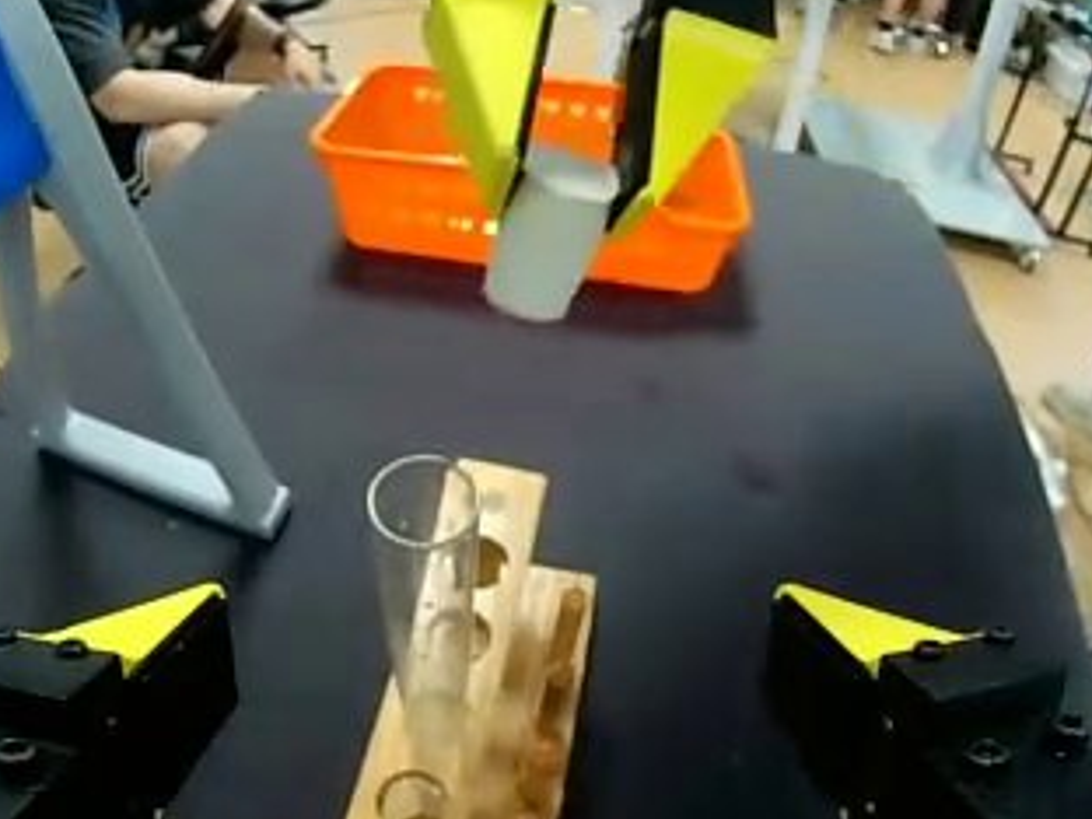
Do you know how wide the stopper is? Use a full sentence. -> To grasp the stopper, the gripper must open about 0.6 inches.
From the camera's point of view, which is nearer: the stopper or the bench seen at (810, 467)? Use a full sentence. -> Weighing the stopper against the bench for camera distance, the nearer is the stopper.
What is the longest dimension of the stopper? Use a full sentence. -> The physical length of the stopper comes to roughly 1.1 inches.
